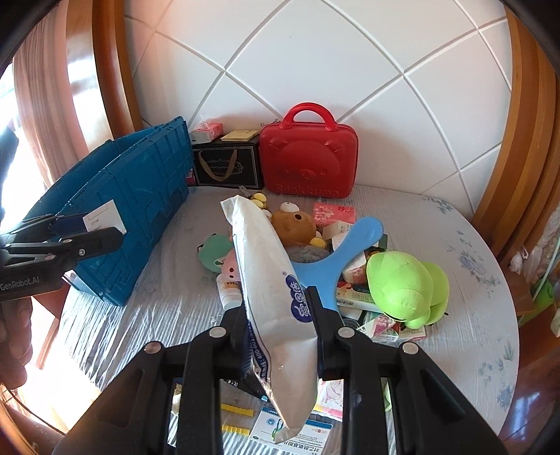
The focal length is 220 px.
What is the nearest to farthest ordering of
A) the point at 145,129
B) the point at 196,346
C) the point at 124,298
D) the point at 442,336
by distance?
the point at 196,346 → the point at 442,336 → the point at 124,298 → the point at 145,129

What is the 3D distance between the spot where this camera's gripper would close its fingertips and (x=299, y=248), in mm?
295

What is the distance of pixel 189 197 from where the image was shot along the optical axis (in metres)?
0.765

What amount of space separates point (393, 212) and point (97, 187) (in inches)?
31.66

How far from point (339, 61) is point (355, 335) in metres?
0.726

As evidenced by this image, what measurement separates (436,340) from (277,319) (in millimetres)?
460

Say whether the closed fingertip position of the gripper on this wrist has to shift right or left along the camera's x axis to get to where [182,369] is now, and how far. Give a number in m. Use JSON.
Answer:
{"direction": "left", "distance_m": 0.036}

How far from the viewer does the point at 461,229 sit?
0.554m

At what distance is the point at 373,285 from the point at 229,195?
58.7cm

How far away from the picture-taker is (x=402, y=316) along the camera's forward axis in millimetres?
268

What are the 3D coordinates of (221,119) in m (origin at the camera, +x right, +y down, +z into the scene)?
(-0.225, -0.450, 0.713)

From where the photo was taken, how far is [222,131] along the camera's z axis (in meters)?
0.736

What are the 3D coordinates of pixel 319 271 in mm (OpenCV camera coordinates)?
(69, 60, 368)

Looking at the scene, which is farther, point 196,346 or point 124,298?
point 124,298

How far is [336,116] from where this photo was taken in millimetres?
618

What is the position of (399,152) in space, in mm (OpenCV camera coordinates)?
(428, -299, 636)

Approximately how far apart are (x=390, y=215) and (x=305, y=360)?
66.2 centimetres

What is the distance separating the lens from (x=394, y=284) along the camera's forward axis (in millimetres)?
282

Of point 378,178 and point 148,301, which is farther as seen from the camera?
point 378,178

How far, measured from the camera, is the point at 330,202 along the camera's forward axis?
68.1 cm

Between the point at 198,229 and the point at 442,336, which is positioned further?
the point at 198,229

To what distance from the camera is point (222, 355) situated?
0.070 meters

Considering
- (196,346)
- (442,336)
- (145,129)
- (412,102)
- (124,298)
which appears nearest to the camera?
(196,346)

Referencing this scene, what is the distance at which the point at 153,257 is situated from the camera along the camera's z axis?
0.553 meters

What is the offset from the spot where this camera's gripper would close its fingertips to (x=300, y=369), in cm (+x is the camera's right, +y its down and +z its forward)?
(0.7, 1.5, -5.8)

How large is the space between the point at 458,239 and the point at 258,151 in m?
0.732

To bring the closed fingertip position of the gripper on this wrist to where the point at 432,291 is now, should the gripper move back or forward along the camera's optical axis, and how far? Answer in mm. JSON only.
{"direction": "forward", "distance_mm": 142}
